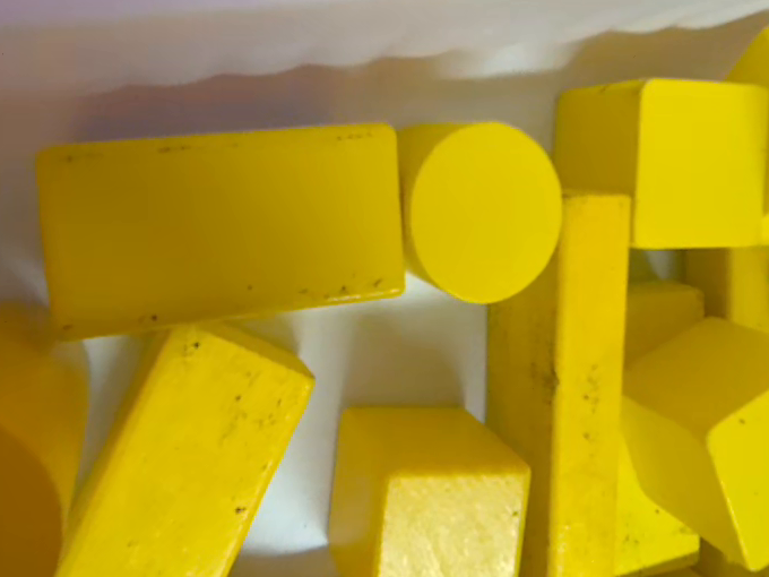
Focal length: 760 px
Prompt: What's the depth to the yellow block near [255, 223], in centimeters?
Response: 12.2 centimeters.

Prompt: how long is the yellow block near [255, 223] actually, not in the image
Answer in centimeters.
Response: 5.6 centimeters.

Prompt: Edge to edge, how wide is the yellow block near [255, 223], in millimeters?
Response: 27 millimeters.

